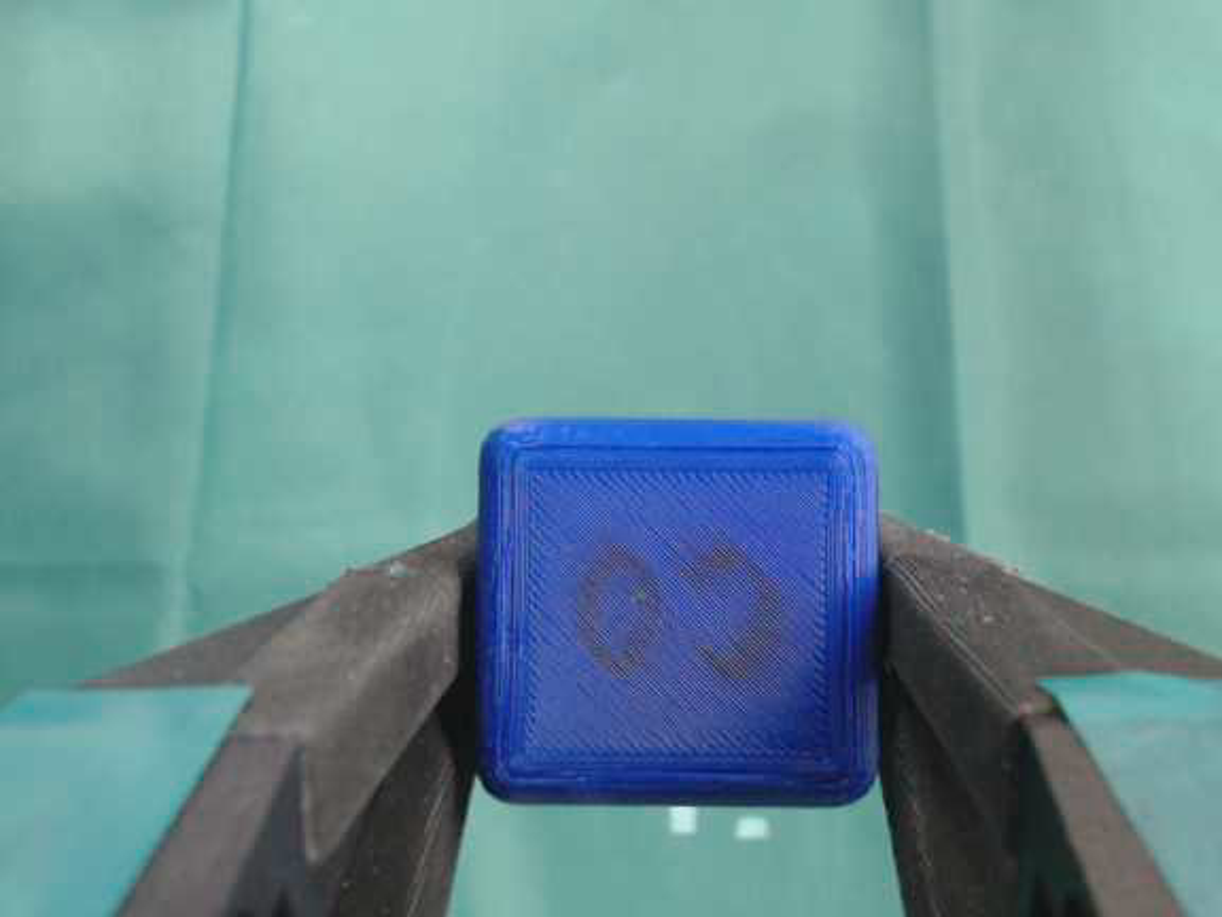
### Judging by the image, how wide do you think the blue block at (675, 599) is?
Around 4 centimetres

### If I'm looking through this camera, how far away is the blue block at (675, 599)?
Around 14 centimetres

